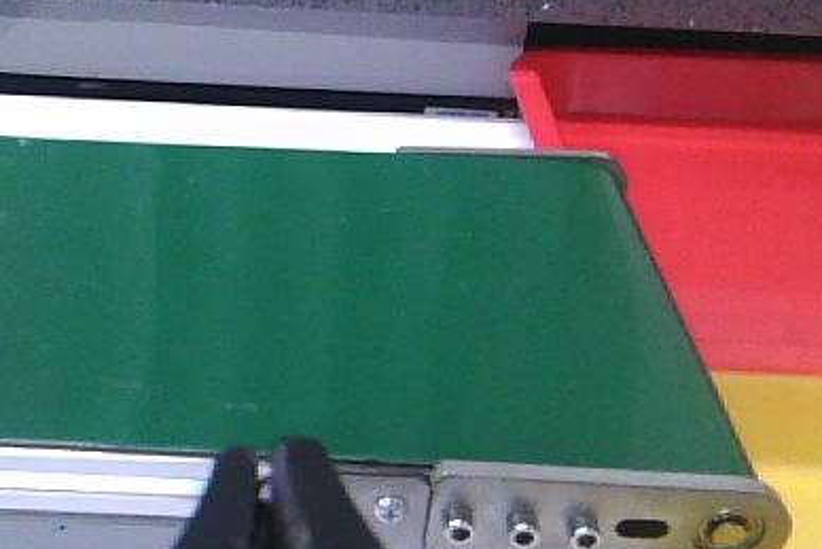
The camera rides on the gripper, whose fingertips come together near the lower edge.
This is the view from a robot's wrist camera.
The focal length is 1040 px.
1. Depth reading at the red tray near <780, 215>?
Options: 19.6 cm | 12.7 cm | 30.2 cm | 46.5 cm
46.5 cm
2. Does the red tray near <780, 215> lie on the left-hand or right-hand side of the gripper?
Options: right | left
right
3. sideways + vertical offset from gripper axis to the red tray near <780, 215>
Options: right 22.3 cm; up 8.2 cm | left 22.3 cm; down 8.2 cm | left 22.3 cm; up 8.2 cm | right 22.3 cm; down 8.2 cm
right 22.3 cm; down 8.2 cm
